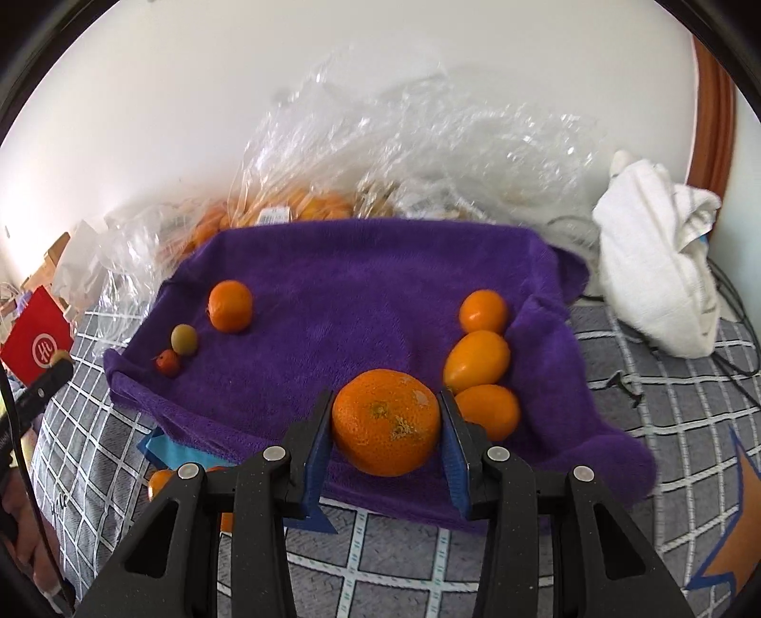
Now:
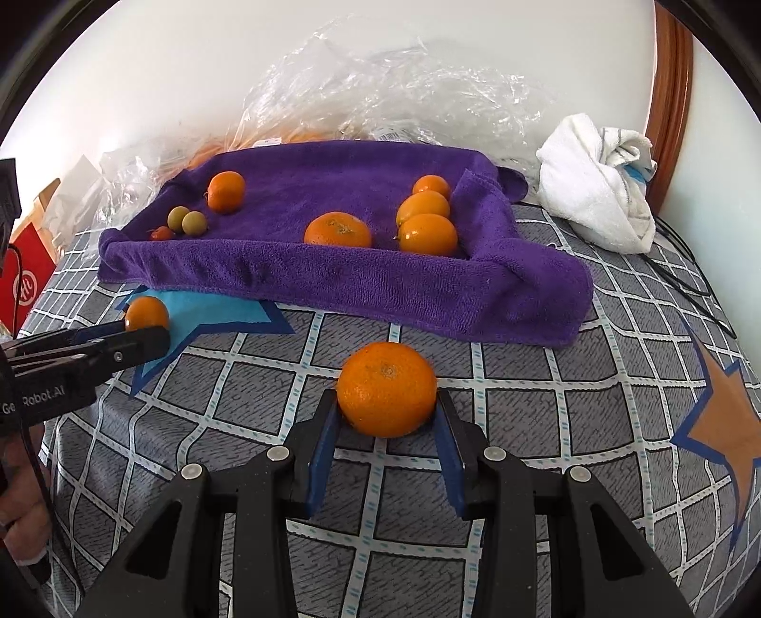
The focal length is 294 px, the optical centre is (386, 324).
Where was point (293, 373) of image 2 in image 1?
[342, 578]
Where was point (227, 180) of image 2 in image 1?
[230, 296]
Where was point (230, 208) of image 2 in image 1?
[239, 329]
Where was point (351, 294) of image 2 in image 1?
[396, 510]
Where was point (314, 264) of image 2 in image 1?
[351, 490]
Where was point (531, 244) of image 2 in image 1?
[604, 449]
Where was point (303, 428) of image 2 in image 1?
on the gripper
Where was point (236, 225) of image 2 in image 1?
[249, 356]
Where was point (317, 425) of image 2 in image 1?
on the gripper
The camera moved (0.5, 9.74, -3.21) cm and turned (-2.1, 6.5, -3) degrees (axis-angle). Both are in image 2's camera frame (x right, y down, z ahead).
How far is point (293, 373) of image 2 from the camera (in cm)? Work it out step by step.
In image 1: (342, 578)
Lens distortion: too large to triangulate
Depth by eye ≈ 13.8 cm
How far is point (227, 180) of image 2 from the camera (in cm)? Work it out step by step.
In image 1: (230, 296)
Lens distortion: too large to triangulate
Depth by eye ≈ 21.5 cm
